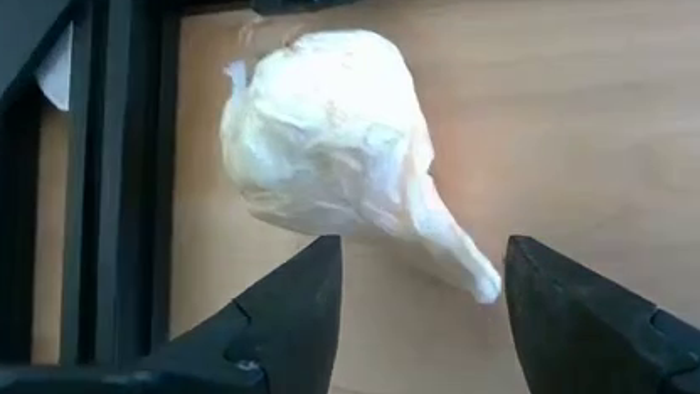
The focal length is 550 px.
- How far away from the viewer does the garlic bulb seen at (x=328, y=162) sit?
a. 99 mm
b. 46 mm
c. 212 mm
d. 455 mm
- a
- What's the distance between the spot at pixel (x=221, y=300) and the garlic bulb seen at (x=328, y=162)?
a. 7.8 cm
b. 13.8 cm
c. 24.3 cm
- a
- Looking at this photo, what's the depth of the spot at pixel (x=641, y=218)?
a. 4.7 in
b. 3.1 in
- a
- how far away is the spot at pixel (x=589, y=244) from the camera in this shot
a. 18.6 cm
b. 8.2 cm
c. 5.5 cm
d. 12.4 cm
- d
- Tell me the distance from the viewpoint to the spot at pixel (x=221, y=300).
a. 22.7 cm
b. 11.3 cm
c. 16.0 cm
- c
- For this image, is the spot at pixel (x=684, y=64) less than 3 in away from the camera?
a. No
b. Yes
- a
